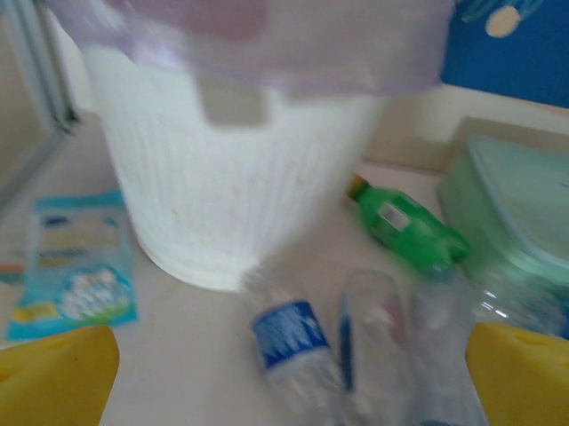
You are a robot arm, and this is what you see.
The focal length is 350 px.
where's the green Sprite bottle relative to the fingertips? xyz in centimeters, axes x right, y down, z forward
(12.2, -2.7, 29.4)

